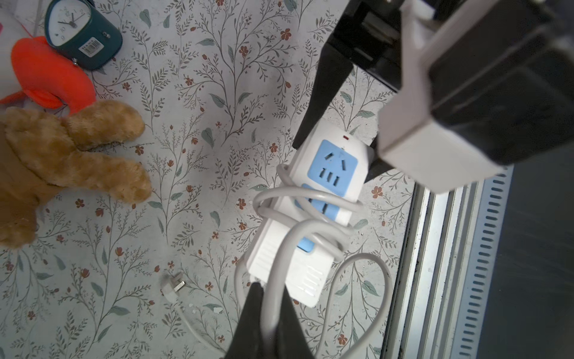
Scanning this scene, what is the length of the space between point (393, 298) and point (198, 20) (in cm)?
55.0

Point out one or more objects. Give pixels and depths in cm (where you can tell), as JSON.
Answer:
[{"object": "brown teddy", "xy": [62, 162], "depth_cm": 27.9}, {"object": "plug", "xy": [174, 287], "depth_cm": 35.4}, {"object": "cord", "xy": [280, 280]}]

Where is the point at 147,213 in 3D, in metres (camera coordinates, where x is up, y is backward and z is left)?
(-0.059, -0.355, 0.221)

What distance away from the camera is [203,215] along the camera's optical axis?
1.147ft

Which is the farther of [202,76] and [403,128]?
[202,76]

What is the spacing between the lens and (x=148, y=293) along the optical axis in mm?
358

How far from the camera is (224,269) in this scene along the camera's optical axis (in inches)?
13.70

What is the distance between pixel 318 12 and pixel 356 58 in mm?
281

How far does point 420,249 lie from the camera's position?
1.080ft

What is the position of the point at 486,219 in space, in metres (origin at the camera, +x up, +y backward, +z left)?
(-0.065, -0.329, -0.350)

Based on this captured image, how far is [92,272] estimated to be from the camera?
364mm

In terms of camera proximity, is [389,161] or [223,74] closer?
[389,161]

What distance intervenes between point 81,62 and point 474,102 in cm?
48.6

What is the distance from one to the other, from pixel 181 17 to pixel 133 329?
523mm

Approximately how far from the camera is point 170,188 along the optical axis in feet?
1.155

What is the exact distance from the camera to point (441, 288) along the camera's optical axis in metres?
0.324

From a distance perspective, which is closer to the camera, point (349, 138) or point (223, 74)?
point (349, 138)

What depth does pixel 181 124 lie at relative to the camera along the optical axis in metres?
0.350
